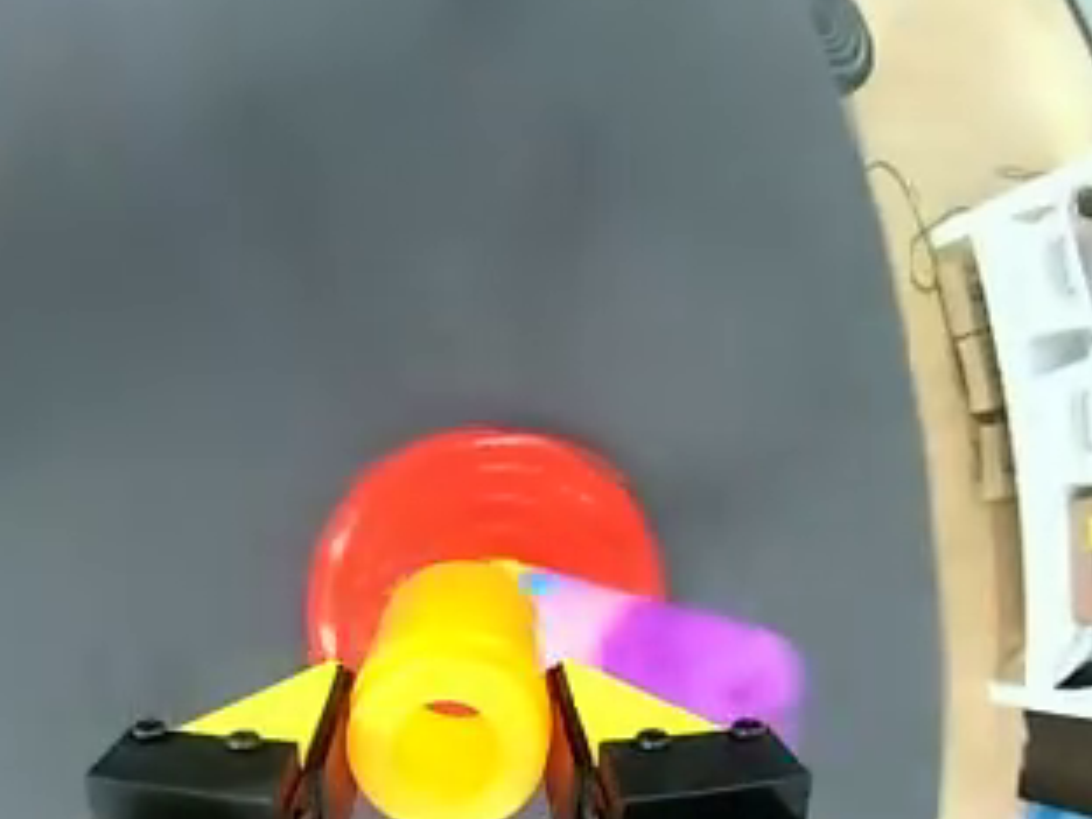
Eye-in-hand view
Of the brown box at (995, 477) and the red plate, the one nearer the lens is the red plate.
